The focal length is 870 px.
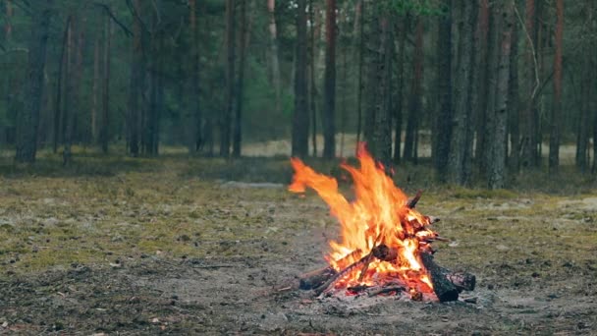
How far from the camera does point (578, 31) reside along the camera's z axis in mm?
38188

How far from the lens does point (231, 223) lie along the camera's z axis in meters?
17.0

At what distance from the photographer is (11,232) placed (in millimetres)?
14812

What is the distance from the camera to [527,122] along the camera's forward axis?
34344 mm

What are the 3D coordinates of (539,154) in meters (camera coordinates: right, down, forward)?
(12.78, -0.70, 46.25)

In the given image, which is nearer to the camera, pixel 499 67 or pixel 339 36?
pixel 499 67

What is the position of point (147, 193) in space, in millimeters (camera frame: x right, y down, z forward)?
(-4046, 672, 23422)

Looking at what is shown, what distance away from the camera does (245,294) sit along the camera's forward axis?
9938 mm

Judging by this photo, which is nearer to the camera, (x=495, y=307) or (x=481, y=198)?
(x=495, y=307)

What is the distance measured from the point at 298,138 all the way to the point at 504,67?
68.1ft

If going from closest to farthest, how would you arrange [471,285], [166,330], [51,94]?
[166,330]
[471,285]
[51,94]

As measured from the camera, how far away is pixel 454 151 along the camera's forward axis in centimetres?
2548

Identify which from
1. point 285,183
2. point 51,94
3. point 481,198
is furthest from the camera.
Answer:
point 51,94

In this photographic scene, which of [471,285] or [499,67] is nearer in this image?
[471,285]

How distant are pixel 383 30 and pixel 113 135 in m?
47.2

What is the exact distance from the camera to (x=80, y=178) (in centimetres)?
2784

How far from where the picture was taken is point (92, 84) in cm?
6531

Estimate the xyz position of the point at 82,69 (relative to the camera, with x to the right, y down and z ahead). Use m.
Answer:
(-16.00, -7.32, 64.75)

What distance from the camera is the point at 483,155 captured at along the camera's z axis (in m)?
30.6

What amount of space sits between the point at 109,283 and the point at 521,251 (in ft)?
21.6

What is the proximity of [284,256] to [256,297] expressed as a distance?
314cm

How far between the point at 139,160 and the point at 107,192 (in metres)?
15.0

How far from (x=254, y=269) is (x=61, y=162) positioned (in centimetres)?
2398
